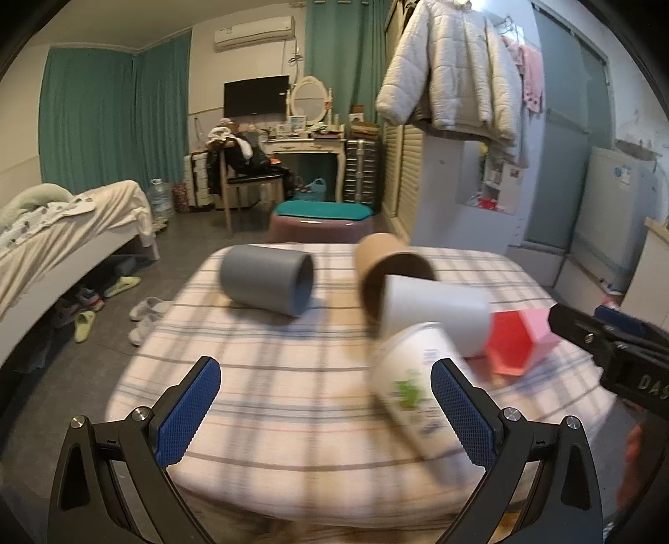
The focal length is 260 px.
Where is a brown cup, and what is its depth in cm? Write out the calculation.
Pixel: (379, 255)
Edges: (358, 289), (411, 249)
Size in pixels = sqrt((411 - 358)**2 + (289 - 249)**2) = 66 px
Actual size ~ 6.7 cm
Depth = focal length * actual size / size in pixels = 260 * 6.7 / 66 = 26.4 cm
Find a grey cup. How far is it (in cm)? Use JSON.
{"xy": [270, 278], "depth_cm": 25.7}
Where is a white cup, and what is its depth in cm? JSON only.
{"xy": [460, 309], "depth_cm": 20.2}
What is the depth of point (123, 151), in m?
2.26
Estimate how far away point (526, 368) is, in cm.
17.7
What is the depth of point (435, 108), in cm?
73.8
